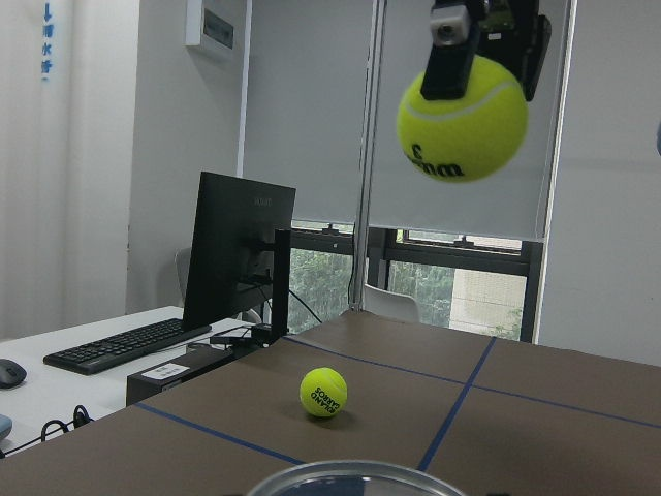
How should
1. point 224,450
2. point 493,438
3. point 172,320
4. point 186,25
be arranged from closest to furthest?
1. point 224,450
2. point 493,438
3. point 172,320
4. point 186,25

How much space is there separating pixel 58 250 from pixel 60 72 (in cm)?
81.5

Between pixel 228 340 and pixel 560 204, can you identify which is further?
pixel 560 204

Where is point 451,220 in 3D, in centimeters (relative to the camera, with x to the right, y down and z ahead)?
(62.0, -15.0, 245.0)

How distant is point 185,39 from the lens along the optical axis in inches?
92.80

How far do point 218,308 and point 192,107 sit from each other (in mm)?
1710

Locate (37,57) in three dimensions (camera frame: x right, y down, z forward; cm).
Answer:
(-132.1, -86.9, 215.0)

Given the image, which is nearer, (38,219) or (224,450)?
(224,450)

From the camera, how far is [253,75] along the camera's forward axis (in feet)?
9.123

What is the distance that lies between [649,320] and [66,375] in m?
2.276

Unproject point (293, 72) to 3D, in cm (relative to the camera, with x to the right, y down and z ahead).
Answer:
(-20.6, -99.6, 269.5)

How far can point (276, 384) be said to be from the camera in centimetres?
79.3

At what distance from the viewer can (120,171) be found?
216.1 cm

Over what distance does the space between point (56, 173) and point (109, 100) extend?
0.425 metres

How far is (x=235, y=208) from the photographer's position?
104.1cm

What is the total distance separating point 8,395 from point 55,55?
1.788 m

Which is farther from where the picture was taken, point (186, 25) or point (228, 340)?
point (186, 25)

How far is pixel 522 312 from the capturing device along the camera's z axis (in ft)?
8.416

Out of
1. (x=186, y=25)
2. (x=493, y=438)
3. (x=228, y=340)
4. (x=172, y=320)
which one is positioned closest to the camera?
(x=493, y=438)

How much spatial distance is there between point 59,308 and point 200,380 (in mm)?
1890

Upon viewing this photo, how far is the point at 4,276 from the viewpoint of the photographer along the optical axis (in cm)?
234.7

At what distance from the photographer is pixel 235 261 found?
1.082m

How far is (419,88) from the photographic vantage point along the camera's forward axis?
0.266 m
